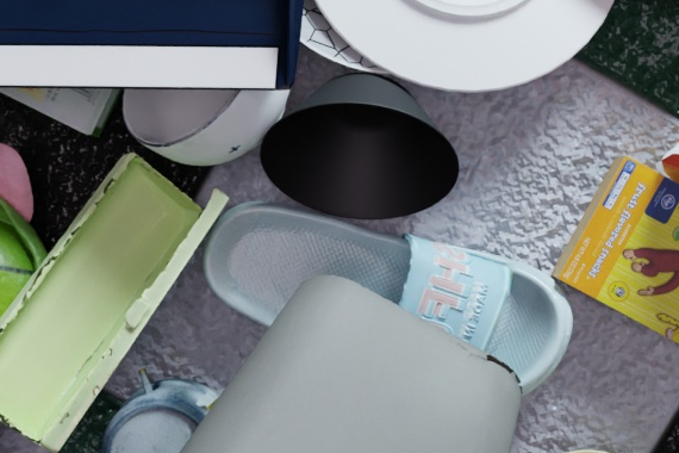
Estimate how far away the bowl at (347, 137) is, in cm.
69.1
